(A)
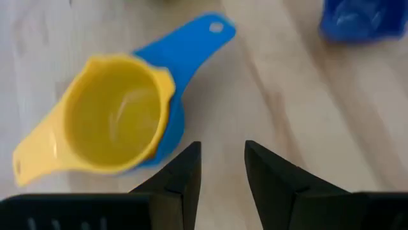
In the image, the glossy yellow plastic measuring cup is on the left.
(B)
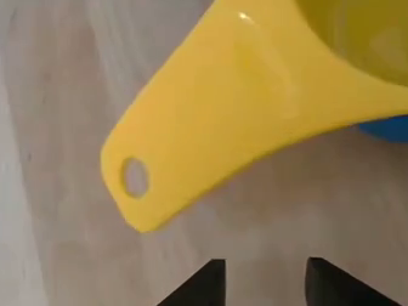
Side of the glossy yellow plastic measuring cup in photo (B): right.
